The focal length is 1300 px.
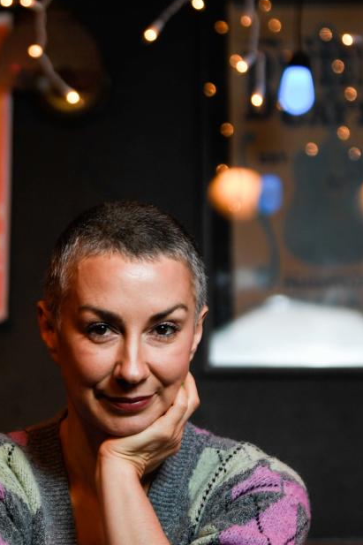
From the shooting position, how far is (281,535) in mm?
2097

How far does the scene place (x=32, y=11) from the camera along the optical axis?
4282 millimetres

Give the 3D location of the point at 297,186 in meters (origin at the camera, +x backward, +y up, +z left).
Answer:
(-4.31, 0.28, -0.38)

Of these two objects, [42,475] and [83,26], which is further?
[83,26]

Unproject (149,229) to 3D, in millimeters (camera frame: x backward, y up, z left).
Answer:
(-2126, 71, 52)

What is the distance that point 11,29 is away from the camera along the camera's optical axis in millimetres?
4289

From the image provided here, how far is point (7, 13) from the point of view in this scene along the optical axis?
4.30m

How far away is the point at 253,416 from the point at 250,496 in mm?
2115

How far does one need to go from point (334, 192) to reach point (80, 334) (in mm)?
2358

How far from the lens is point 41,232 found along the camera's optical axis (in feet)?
14.0

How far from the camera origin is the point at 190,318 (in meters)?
2.14

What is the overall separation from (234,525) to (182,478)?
0.17m

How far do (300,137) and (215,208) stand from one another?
38 cm

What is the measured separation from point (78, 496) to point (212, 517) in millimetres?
234

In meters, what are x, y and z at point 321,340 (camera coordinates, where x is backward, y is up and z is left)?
(-4.28, -0.22, -0.45)

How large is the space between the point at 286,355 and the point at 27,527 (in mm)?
2177

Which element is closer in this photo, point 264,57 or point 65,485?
point 65,485

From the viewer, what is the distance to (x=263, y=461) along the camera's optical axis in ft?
7.33

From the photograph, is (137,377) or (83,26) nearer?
(137,377)

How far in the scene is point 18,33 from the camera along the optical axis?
4265 millimetres

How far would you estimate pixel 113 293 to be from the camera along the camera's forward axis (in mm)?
2072
